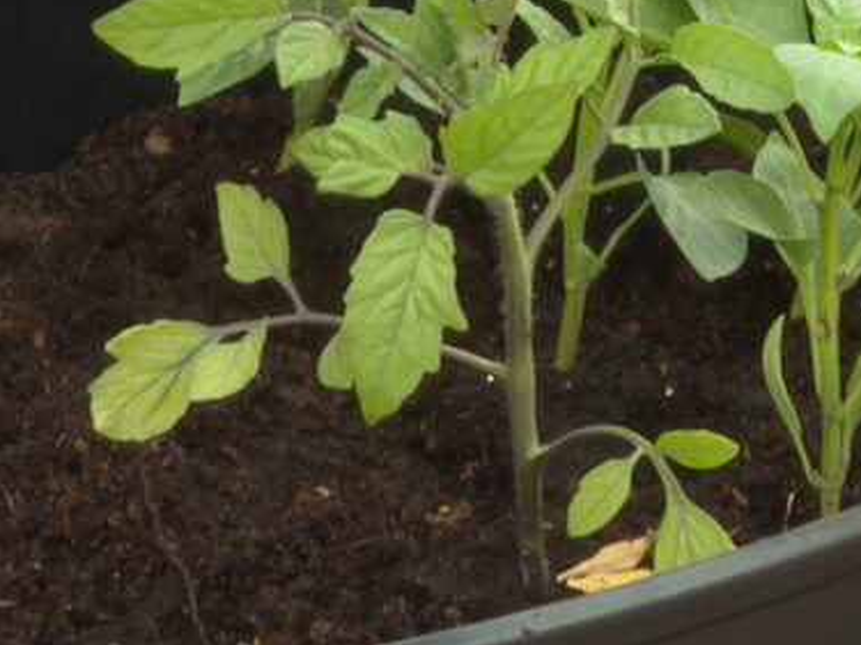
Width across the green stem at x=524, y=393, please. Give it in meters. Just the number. 0.007
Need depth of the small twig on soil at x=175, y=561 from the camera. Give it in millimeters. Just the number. 984
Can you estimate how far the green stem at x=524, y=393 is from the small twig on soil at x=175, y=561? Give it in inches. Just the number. 4.2
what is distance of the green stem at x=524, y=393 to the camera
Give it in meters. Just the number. 0.941
